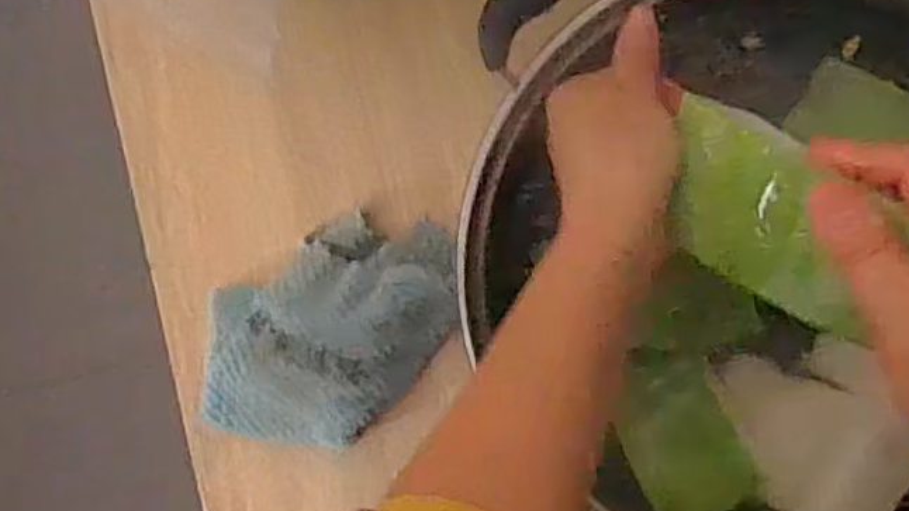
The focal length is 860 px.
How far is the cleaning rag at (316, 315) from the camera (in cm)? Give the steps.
Opposite edges: (210, 325), (459, 325)
True span ~ 14.0 cm
Span in the image = 459 - 210 = 249 px
Distance from the camera = focal length * true span / span in the image = 860 * 14.0 / 249 = 48.4 cm
